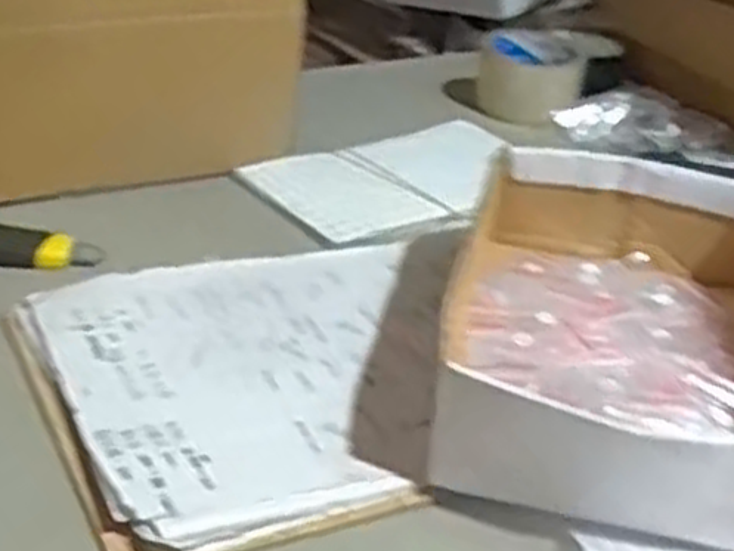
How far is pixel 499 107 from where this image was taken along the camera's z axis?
39.01 inches

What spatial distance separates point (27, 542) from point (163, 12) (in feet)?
1.331

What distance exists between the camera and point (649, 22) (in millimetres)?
1004

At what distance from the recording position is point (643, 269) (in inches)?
26.57

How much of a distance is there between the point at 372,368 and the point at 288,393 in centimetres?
5.2

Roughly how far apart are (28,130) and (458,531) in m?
0.442

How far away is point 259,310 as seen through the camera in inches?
24.37

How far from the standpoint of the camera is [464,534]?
0.498 metres

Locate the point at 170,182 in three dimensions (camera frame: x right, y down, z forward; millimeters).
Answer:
(-143, -68, 793)

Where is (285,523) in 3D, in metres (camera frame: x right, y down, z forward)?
(-0.036, 0.109, 0.484)

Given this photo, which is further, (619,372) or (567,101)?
(567,101)

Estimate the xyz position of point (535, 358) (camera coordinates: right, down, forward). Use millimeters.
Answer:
(84, 41, 553)

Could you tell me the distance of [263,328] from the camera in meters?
0.607

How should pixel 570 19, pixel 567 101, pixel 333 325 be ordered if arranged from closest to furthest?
pixel 333 325
pixel 567 101
pixel 570 19

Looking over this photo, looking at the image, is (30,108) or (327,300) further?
(30,108)

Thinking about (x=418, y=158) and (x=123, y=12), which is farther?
(x=418, y=158)

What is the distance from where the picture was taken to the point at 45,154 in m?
0.783

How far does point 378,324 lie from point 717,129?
444mm

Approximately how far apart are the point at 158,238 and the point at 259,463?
0.315 metres

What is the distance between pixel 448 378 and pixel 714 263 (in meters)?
0.266

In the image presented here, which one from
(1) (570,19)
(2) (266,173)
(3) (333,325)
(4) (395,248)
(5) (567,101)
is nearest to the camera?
(3) (333,325)

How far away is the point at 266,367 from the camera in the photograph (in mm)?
580

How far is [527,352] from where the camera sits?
55.9 cm
